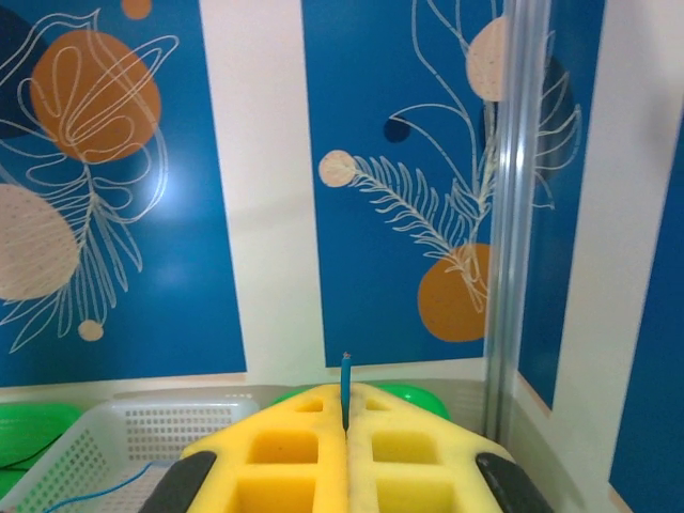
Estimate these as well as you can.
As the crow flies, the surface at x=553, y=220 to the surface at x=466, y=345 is 24.5 centimeters.
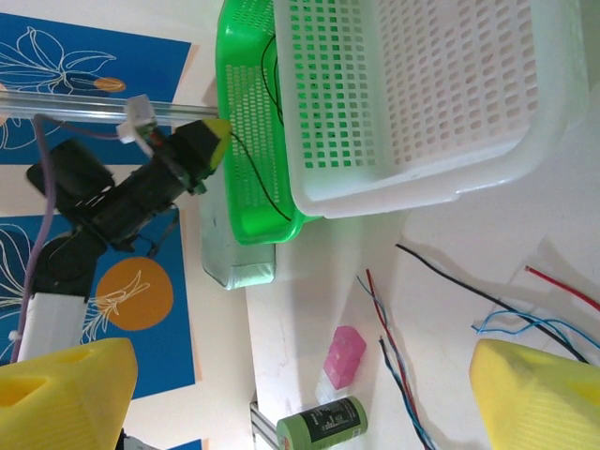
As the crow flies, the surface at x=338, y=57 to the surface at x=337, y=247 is 23.9 centimeters.
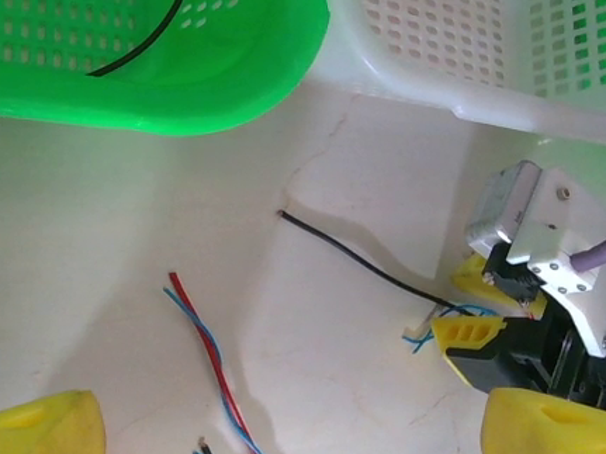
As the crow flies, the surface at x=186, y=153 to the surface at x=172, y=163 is 0.9 centimeters.
